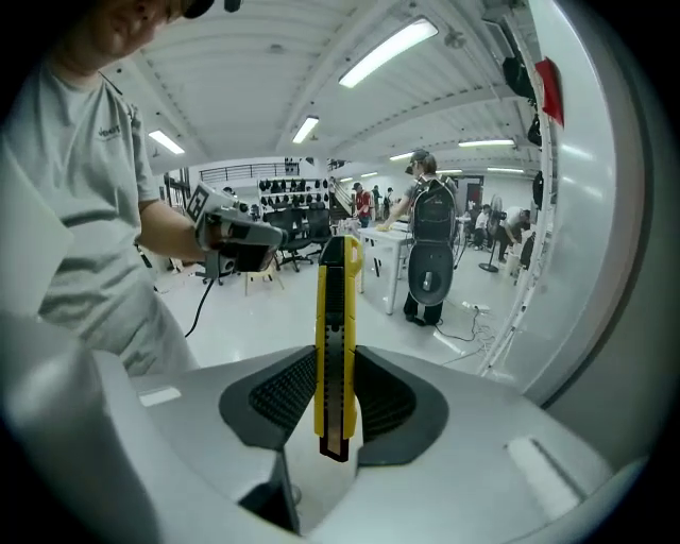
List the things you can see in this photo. There is a utility knife, a gripper with black ridged pads, several people, a handheld device with a cable, office chairs, white tables, a standing fan, a rack of dark items and ceiling lights.
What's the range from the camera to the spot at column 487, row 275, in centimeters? 224 centimetres.
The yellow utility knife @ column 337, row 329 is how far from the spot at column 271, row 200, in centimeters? 462 centimetres.
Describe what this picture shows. A gripper holds a yellow and black utility knife in a bright white workshop, with a person in a grey T-shirt standing close by on the left and several other people in the background.
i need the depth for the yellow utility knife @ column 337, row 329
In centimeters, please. 10 centimetres.
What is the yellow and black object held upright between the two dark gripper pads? It is a utility knife.
